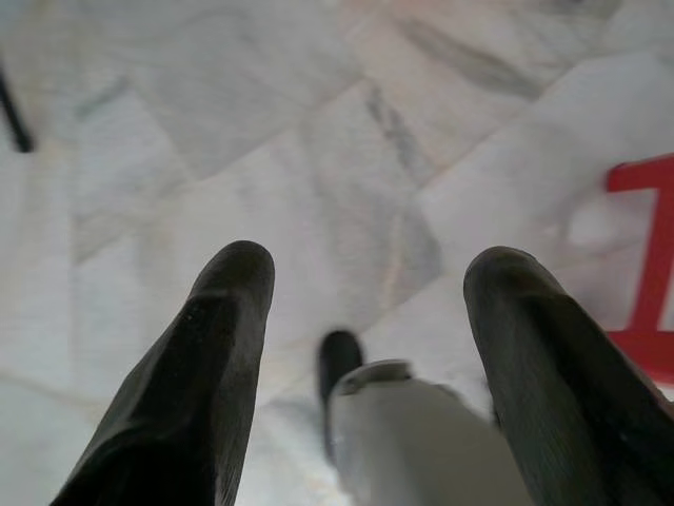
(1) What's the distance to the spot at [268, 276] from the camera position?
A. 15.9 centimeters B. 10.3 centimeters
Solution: B
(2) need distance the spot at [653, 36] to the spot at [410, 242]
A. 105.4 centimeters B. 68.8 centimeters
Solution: B
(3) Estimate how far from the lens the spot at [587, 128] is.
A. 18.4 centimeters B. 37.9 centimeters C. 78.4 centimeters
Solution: C
